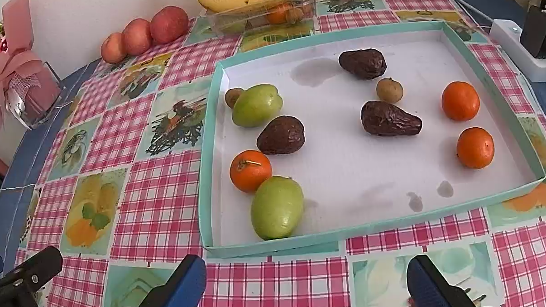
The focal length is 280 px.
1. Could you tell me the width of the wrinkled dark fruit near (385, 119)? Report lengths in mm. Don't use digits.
twenty-seven millimetres
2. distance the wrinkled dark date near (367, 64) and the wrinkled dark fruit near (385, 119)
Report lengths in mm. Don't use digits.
seventy-three millimetres
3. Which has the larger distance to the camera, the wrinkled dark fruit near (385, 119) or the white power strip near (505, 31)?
the white power strip
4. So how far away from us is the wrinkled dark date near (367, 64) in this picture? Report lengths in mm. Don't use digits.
two hundred fifty-five millimetres
